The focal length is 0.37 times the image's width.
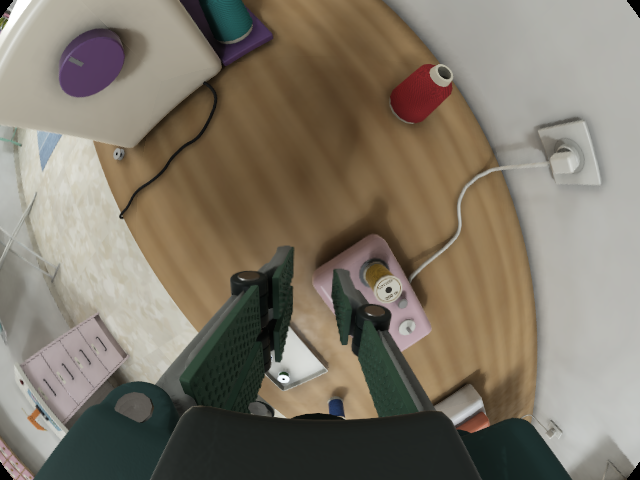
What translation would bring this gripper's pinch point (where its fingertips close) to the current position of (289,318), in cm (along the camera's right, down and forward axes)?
(-1.8, 2.1, 0.4)

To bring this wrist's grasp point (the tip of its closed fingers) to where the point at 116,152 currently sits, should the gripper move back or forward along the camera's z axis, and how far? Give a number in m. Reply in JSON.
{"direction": "forward", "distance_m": 0.111}

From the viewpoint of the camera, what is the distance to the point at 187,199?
31.6cm

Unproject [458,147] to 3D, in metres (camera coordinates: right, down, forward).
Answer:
(0.225, -0.150, 0.315)

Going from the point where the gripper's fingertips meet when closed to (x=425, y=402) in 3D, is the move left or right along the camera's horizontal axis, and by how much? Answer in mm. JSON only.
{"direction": "right", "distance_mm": 44}

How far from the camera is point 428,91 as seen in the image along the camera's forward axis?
213 mm

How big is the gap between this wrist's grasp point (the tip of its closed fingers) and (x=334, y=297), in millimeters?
17

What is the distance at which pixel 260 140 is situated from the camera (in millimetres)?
306

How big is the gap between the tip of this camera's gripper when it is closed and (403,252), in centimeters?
21.7

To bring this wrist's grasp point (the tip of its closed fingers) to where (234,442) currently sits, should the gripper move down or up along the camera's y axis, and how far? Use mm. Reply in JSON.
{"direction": "up", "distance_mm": 21}

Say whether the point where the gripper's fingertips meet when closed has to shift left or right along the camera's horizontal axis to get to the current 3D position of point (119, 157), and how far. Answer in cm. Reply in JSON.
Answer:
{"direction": "left", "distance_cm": 35.5}

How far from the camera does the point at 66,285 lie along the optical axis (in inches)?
44.02

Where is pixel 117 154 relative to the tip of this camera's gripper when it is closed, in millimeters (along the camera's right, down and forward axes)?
(-354, -192, 116)

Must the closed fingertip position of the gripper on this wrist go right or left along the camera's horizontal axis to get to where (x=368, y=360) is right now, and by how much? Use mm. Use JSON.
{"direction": "right", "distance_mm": 29}

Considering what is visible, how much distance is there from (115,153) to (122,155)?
0.049 ft

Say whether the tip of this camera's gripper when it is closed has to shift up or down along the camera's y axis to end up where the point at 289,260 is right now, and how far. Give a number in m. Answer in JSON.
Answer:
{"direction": "up", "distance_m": 0.026}

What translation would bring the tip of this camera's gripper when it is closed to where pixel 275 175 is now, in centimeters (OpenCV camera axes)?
(-5.7, -13.0, 14.5)

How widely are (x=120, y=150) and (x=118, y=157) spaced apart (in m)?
0.013

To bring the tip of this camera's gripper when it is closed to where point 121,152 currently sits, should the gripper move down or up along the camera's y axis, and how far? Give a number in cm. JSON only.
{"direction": "up", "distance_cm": 19.7}
